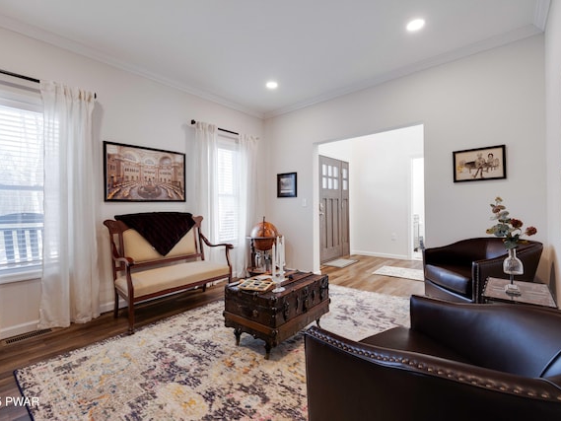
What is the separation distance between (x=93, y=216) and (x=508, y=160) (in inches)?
173

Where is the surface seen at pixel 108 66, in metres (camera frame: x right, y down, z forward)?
(-1.96, -1.64, 3.09)

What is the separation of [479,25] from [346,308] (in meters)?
3.16

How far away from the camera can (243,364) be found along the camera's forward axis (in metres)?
1.98

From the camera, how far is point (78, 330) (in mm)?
2570

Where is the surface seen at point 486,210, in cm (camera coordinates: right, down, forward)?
(224, 0, 294)

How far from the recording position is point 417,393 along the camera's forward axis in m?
0.68

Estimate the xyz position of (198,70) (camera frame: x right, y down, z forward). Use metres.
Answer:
(-1.04, -1.78, 3.44)

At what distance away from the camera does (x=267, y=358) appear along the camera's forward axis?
2.03m

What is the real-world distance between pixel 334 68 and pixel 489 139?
1.94m

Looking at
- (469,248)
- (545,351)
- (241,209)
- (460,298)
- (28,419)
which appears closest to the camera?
(545,351)

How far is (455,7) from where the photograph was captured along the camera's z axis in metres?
2.37

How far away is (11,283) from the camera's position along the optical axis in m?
2.48

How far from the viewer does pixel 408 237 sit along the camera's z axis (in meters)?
5.54

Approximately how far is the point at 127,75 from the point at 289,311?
3.27 m

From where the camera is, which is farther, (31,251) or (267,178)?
(267,178)

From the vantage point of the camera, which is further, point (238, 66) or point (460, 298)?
point (238, 66)

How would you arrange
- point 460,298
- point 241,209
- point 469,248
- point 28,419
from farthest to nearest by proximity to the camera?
point 241,209 → point 469,248 → point 460,298 → point 28,419

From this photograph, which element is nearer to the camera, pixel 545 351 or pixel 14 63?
pixel 545 351

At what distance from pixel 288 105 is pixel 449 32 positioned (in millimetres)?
2448

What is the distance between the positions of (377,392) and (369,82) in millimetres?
3868

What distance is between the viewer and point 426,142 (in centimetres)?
333

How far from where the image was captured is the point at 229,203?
436cm
